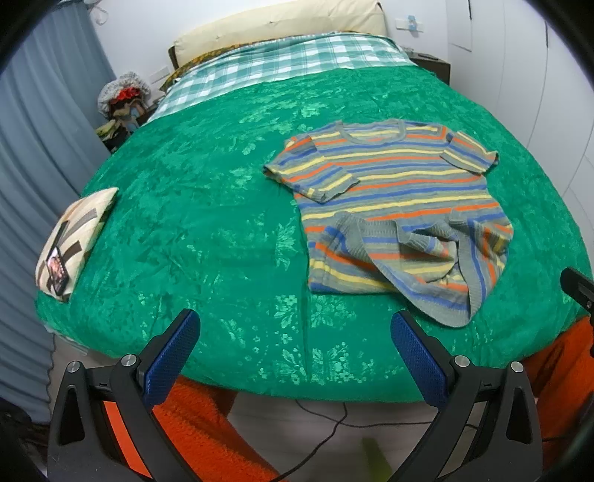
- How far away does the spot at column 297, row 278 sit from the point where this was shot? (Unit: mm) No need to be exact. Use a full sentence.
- The distance between the lens and the spot at column 297, row 278 is 284 millimeters.
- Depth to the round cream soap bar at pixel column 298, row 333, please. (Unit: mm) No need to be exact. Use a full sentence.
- I can't see the round cream soap bar here.
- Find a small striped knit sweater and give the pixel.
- column 389, row 193
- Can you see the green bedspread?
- Yes.
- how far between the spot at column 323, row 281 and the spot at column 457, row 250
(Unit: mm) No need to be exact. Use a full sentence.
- Measured in 3D, the distance from the spot at column 323, row 281 to the spot at column 457, row 250 is 191 millimeters.
